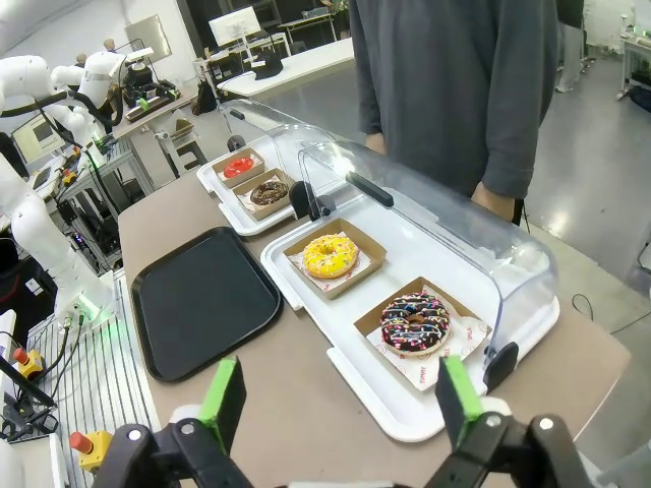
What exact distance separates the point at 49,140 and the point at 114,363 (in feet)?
8.873

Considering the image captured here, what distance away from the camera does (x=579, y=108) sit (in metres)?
2.472

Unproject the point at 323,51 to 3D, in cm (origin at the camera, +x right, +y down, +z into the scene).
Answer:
(-1.3, -124.0, 204.7)

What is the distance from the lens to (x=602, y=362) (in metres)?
0.370

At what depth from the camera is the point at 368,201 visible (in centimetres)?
73.1

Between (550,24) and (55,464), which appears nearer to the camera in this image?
(550,24)

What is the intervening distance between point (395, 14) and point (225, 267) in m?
0.556

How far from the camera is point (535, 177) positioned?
1.959 metres

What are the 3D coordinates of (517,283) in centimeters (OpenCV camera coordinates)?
(18.4, 3.0, 32.1)

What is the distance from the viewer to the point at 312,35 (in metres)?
4.650

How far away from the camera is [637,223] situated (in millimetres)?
1470

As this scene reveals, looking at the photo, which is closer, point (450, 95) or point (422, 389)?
point (422, 389)

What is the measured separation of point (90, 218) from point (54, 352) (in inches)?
75.30

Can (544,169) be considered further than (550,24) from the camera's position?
Yes

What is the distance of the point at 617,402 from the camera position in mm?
935

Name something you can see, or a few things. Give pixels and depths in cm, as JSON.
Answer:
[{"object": "tray", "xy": [201, 297], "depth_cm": 65.3}, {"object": "sprinkled chocolate donut", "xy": [416, 321], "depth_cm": 45.7}]

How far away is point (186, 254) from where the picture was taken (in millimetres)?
769

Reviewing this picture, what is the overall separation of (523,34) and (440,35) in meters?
0.129
